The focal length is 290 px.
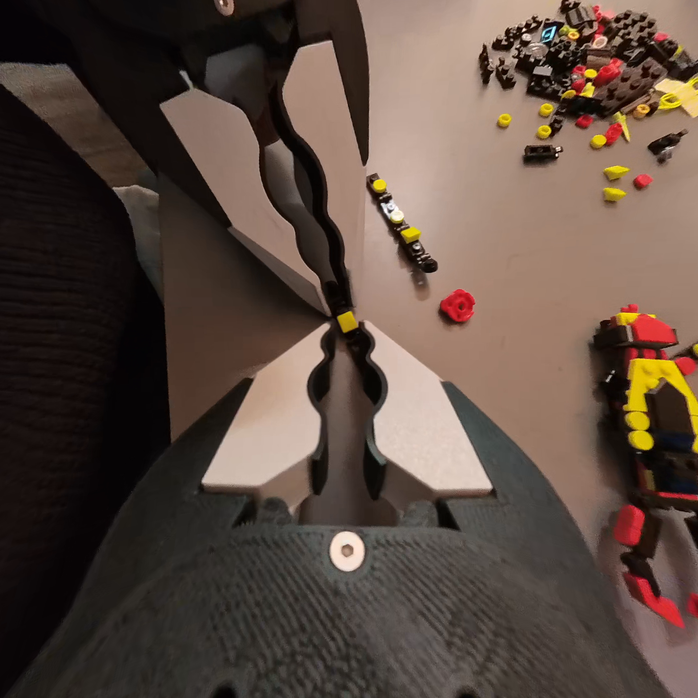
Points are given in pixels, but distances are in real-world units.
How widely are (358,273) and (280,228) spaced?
0.148ft

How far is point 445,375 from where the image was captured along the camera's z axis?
153 mm

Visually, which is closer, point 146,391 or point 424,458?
point 424,458

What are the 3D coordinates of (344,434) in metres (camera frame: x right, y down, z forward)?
(-0.002, 0.043, 0.146)

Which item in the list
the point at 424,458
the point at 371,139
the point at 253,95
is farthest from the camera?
the point at 371,139

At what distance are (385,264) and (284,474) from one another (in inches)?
5.31

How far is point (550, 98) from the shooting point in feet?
0.66

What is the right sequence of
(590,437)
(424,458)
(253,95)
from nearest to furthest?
(424,458) < (253,95) < (590,437)

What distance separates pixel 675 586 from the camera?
0.416 ft

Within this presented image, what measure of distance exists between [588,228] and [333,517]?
0.708 feet

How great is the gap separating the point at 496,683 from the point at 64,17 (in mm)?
172

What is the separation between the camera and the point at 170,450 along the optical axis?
7.2cm

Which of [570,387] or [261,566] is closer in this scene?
[261,566]

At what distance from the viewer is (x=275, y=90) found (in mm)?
108

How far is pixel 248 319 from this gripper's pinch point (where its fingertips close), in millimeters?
56

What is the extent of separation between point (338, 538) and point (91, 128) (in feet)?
5.59

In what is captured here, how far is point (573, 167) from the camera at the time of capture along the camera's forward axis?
0.614ft

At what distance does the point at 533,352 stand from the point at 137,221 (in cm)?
29.9

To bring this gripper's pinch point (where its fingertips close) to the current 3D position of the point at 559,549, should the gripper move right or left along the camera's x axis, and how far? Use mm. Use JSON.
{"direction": "right", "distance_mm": 39}

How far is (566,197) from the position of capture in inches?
7.13

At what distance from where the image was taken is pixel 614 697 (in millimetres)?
37

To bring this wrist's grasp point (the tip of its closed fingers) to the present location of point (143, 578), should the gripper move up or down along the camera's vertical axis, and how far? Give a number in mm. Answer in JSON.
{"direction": "down", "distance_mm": 53}

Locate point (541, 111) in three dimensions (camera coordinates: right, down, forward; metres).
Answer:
(0.129, -0.159, 0.197)

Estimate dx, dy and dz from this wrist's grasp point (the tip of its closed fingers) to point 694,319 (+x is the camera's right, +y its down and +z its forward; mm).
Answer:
(188, -2, 6)

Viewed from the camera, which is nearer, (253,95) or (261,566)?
(261,566)

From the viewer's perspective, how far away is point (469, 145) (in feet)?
0.63

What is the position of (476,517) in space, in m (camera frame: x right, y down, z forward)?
(0.025, 0.034, 0.058)
